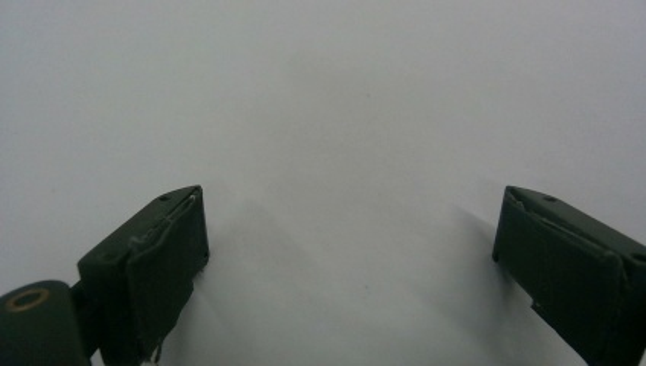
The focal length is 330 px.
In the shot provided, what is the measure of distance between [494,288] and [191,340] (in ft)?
0.284

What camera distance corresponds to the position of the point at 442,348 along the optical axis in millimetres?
89

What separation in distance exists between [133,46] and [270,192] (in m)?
0.097

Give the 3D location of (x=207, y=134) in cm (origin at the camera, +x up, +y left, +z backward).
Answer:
(1.7, 4.2, -12.1)

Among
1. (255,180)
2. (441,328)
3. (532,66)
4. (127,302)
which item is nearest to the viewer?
(127,302)

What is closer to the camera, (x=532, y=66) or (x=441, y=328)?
(x=441, y=328)

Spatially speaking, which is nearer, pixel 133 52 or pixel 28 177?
pixel 28 177

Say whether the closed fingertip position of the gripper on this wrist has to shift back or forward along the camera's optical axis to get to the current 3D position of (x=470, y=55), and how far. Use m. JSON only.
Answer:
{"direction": "forward", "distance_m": 0.028}

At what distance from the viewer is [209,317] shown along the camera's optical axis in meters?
0.092

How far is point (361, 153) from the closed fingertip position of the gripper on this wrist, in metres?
0.018

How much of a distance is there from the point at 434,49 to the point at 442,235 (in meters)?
0.084

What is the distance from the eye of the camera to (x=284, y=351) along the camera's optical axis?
88mm

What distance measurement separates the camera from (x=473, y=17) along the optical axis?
0.153 metres

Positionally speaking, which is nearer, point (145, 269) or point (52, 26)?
point (145, 269)

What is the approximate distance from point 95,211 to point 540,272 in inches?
4.99

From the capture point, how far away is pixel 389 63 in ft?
0.453

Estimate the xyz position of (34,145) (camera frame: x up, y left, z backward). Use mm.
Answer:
(13, 105, -119)

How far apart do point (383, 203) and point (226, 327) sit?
59mm

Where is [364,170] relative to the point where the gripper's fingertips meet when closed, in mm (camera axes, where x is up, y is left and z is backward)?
(11, -6, -1)

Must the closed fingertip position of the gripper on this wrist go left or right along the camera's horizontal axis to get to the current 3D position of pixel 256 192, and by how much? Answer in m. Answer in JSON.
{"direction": "left", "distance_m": 0.031}

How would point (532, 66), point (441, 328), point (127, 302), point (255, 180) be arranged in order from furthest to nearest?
point (532, 66), point (255, 180), point (441, 328), point (127, 302)

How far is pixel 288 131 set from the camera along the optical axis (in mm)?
121

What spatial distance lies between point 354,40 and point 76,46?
0.398 feet

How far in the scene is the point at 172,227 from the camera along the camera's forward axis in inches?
2.78

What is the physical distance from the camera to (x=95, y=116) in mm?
125

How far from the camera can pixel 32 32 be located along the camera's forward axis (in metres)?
0.148

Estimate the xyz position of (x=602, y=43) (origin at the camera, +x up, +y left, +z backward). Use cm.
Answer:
(6.1, -12.3, -14.4)
